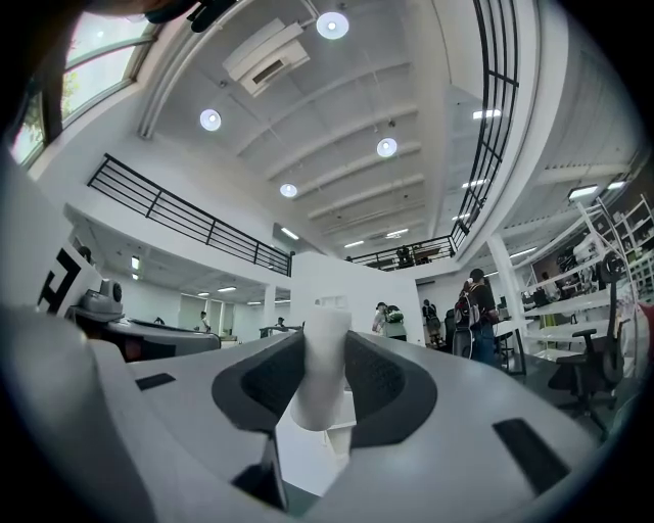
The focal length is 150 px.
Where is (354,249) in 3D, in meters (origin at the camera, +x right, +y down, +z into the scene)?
(1.688, -0.581, 9.650)

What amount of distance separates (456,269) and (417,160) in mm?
4036

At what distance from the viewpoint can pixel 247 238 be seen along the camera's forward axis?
169.61 inches

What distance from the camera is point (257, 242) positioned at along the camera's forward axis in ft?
14.398

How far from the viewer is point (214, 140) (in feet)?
10.851

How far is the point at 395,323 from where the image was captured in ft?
9.362

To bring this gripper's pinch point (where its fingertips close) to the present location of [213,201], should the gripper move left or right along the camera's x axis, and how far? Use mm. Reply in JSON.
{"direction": "left", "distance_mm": 3031}

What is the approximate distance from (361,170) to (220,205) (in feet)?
15.750

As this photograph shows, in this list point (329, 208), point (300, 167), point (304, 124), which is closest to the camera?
point (304, 124)

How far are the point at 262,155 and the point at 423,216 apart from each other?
773.1 cm

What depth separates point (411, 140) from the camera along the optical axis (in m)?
3.945

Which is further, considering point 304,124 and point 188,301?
point 188,301

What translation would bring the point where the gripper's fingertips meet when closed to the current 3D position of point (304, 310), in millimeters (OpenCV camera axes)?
(-707, 1508, 4427)

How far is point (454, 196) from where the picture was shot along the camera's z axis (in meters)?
5.516

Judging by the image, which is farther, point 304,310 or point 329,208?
point 329,208

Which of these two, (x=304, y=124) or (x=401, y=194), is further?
(x=401, y=194)

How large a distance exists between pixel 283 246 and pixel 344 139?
5568 millimetres

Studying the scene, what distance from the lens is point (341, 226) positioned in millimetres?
7900

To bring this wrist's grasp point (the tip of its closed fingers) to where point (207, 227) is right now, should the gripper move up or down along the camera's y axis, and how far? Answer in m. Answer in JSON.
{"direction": "up", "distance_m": 0.830}

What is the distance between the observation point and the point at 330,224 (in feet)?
25.912

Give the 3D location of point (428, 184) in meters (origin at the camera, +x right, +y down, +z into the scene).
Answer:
(3.860, -2.847, 4.925)

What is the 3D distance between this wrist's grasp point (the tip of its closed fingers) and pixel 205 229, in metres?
4.192

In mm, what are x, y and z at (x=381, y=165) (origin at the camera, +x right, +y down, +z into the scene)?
(1972, -3385, 4944)

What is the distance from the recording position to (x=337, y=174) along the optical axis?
16.952ft

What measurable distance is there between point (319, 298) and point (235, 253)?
270.9cm

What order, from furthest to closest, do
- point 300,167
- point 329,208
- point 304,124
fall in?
point 329,208 > point 300,167 > point 304,124

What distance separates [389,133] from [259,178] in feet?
15.172
